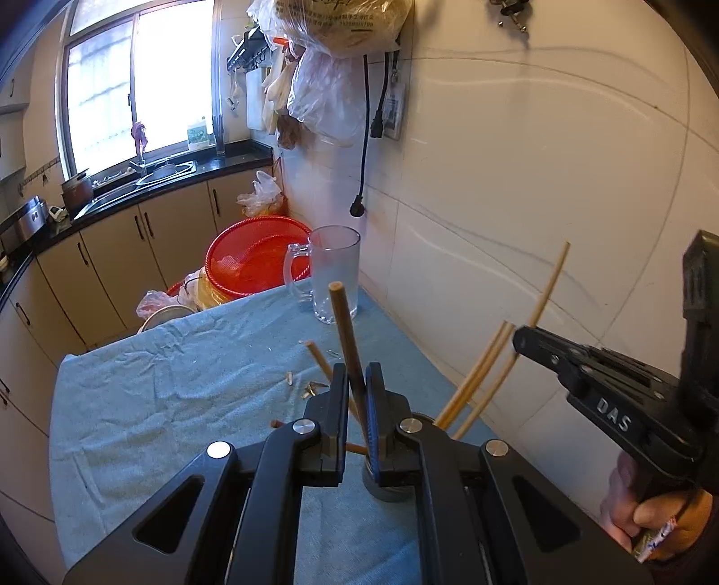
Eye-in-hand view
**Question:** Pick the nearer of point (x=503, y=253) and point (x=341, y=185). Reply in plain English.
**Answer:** Point (x=503, y=253) is nearer.

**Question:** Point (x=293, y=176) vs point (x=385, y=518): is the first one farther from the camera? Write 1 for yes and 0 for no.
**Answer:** 1

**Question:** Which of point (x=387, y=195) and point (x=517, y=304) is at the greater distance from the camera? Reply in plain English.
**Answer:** point (x=387, y=195)

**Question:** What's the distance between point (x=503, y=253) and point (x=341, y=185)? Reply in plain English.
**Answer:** roughly 50.9cm

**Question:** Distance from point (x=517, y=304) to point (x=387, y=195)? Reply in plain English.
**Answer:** That's roughly 35.4cm.

